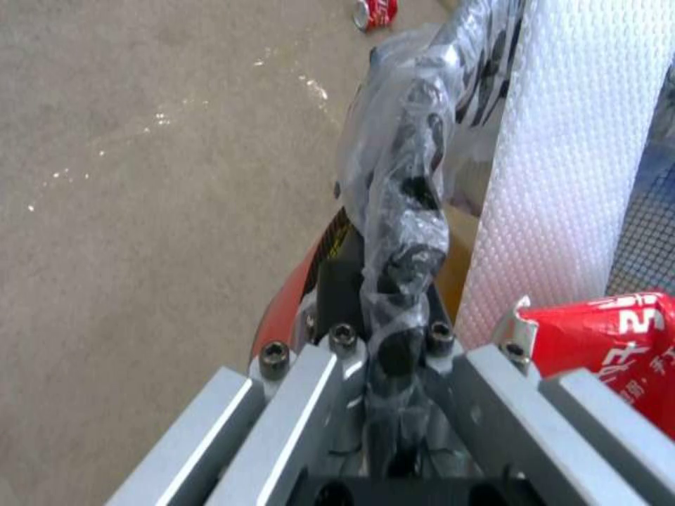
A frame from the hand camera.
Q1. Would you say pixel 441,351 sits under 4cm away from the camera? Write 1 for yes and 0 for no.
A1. 0

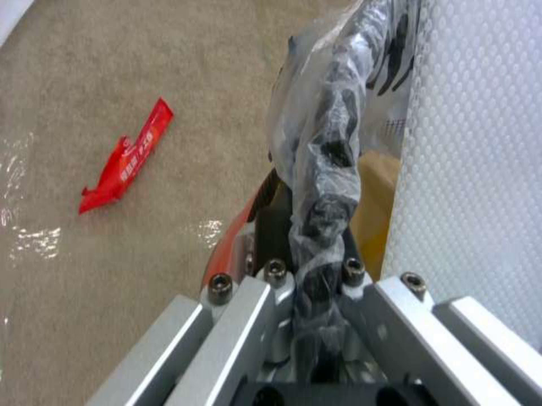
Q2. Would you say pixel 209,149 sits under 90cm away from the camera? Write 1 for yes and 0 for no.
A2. 1

